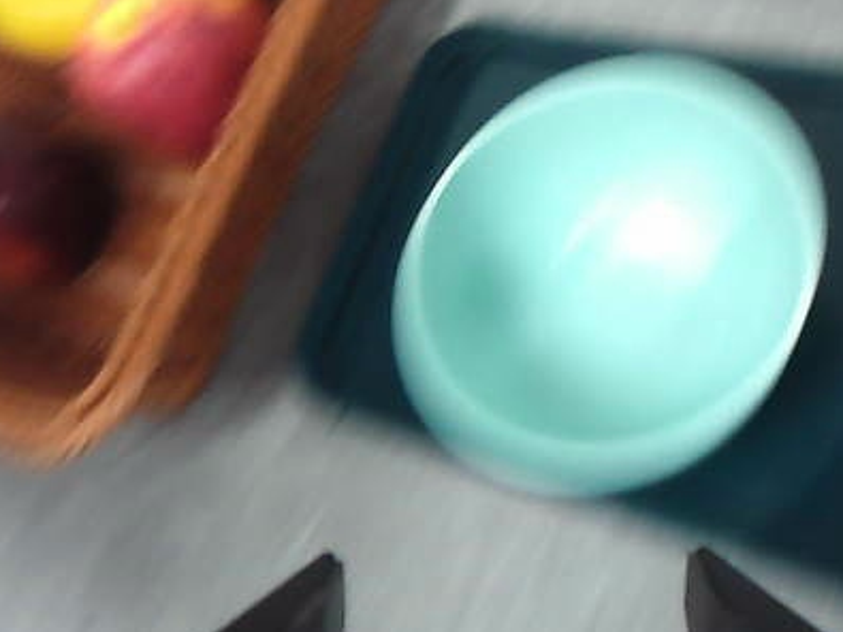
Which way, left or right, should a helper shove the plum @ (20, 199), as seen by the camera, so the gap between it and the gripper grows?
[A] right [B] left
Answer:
B
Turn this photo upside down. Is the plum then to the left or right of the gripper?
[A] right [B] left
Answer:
A
